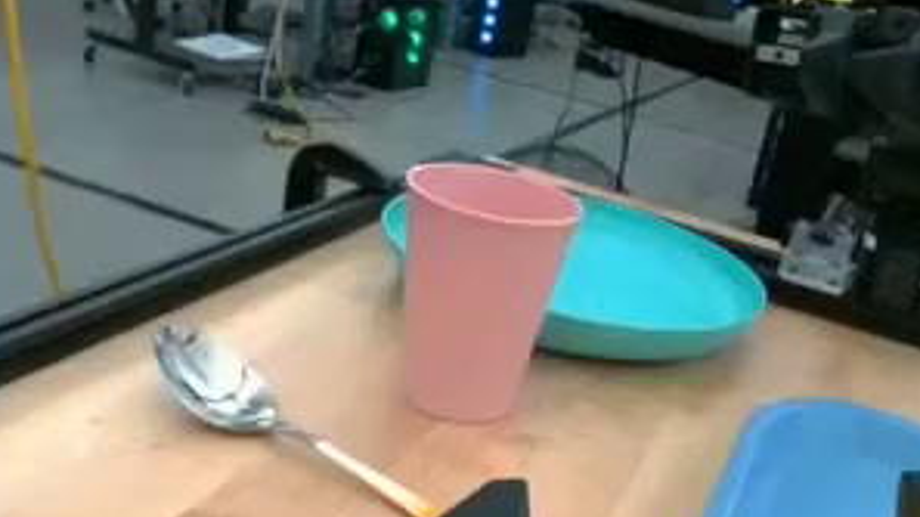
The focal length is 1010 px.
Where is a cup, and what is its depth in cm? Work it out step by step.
Pixel: (469, 338)
Edge pixels: (494, 168), (494, 419)
Size in the image = 419 - 168 = 251 px
True size ≈ 12.5 cm
Depth = focal length × true size / size in the image = 1010 × 12.5 / 251 = 50.3 cm
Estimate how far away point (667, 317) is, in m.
0.666
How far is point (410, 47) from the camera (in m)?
4.158
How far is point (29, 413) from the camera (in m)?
0.392
